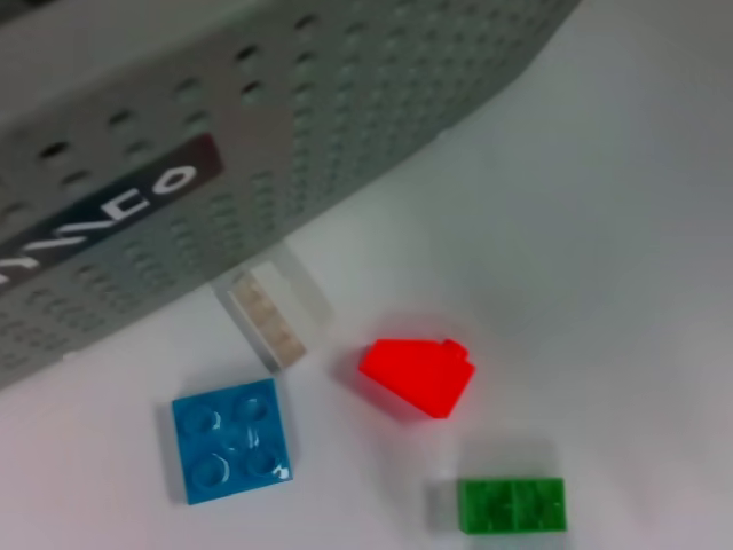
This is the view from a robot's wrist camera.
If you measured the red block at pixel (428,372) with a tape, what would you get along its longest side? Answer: ~1.2 inches
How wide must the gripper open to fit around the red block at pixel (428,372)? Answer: ~0.8 inches
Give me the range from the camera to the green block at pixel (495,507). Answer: ~8.4 inches
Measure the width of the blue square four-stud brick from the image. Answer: ~1.2 inches
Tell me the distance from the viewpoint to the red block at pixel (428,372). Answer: ~8.4 inches
